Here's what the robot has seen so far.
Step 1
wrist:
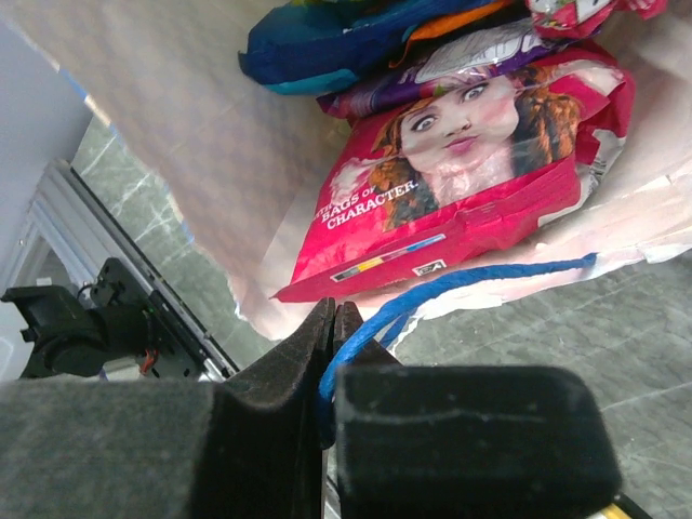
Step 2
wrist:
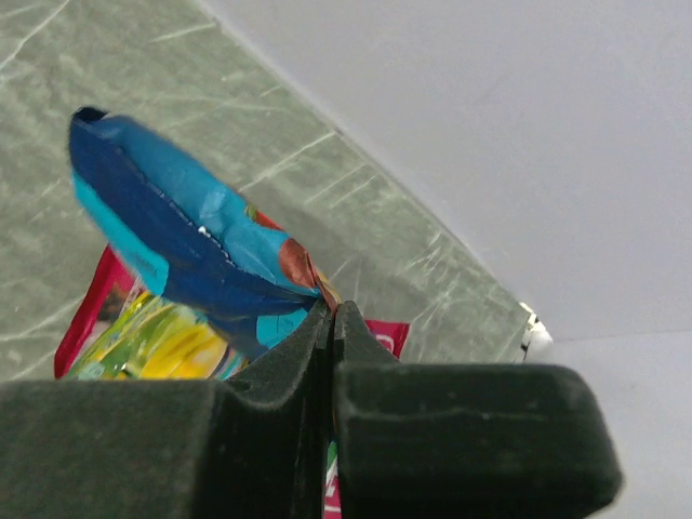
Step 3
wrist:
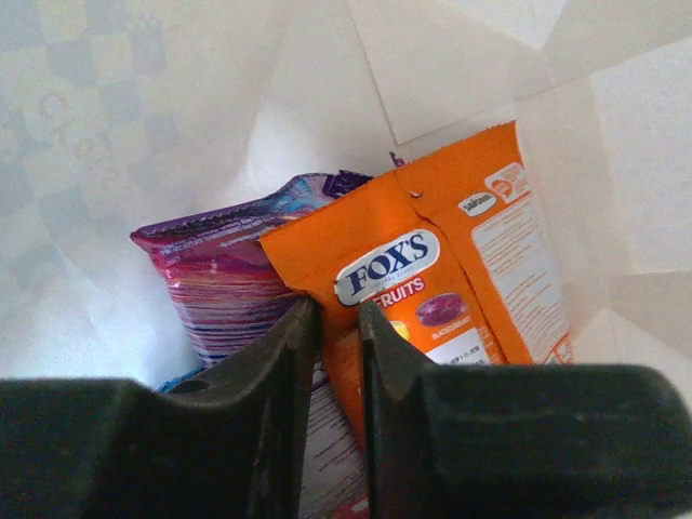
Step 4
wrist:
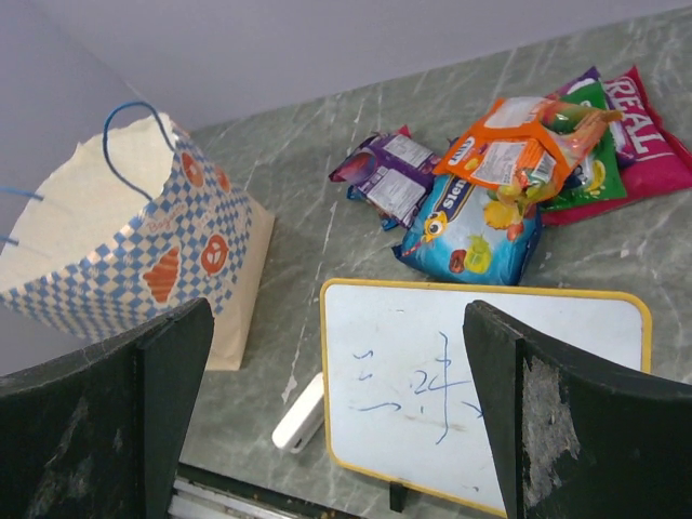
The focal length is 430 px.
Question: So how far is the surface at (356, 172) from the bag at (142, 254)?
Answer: roughly 0.301 m

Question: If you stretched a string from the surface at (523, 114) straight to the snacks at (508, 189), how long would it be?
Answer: roughly 0.096 m

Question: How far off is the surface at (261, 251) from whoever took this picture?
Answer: roughly 0.684 m

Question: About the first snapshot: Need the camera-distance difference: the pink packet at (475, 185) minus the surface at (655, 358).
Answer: roughly -0.122 m

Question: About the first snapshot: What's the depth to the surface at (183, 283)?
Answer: roughly 0.494 m

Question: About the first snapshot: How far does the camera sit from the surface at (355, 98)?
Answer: roughly 0.249 m

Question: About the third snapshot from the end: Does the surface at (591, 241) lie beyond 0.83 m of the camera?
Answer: no

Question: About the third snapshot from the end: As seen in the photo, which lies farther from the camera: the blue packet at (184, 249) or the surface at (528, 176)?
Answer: the surface at (528, 176)

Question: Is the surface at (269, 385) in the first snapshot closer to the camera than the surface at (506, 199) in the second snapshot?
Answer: yes

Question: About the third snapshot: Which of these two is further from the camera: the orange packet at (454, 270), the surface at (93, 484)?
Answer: the orange packet at (454, 270)

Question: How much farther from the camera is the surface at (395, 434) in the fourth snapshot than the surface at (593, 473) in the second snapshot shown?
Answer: 0.400 m

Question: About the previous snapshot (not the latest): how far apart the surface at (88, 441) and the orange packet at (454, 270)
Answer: roughly 0.127 m

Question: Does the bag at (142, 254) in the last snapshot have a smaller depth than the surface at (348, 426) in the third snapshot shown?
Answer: no

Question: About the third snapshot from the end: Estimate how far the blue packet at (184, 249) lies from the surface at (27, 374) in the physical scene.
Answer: roughly 0.210 m

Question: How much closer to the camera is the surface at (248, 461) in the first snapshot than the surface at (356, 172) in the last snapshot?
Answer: 0.567 m

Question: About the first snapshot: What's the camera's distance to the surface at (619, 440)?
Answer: roughly 0.306 m

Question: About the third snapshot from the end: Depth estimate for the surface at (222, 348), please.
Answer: roughly 0.248 m

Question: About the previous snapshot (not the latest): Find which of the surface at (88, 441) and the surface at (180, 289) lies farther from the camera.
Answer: the surface at (180, 289)

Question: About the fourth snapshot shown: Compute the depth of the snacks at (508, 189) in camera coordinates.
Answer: roughly 0.452 m

